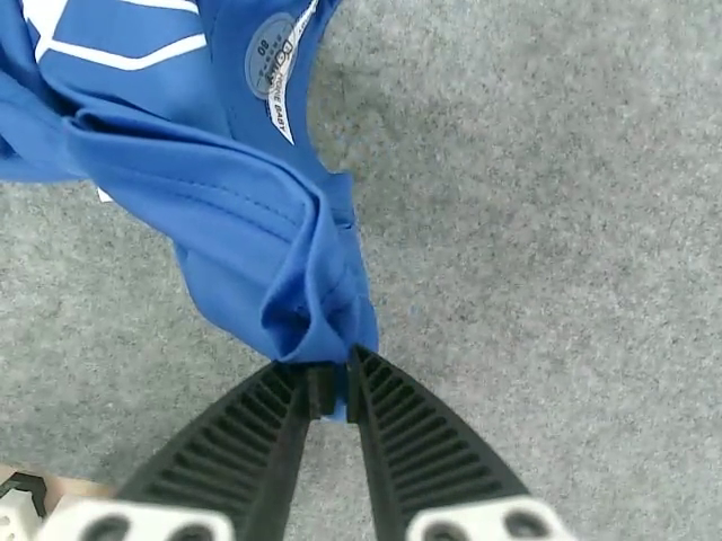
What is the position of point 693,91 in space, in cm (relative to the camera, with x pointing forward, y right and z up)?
(30.1, 19.0, 10.6)

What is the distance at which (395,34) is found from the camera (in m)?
0.258

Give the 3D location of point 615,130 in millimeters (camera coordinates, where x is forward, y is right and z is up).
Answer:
(294, 140, 81)

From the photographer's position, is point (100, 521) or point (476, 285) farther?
point (476, 285)

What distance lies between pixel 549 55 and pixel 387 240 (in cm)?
13.4

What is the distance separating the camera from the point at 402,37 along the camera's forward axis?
0.259m

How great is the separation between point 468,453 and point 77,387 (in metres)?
0.233

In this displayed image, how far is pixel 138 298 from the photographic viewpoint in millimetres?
254

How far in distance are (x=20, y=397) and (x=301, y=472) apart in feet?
0.482

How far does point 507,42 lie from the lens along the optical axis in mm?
271

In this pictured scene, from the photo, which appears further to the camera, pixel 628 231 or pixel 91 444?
pixel 628 231

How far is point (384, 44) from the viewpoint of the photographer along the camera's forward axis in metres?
0.257

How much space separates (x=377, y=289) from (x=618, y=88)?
0.179 m

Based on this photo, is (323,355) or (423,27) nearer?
(323,355)

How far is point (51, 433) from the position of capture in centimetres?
25.5

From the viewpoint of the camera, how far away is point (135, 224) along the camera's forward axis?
0.248 metres

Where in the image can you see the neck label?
(276, 62)

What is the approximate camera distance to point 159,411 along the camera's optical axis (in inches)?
10.44
